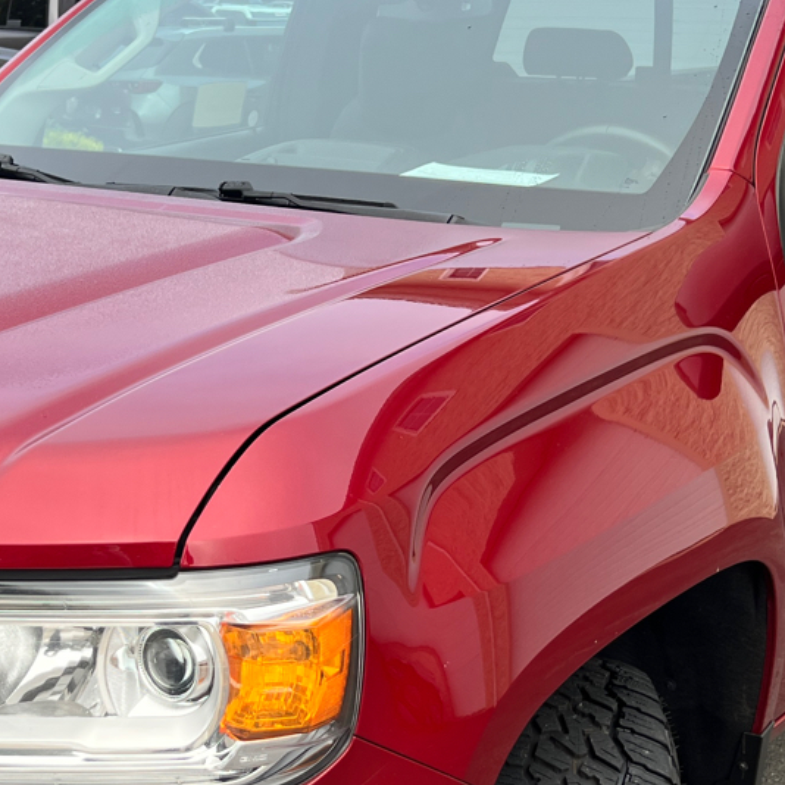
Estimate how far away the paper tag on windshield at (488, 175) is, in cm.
251.0
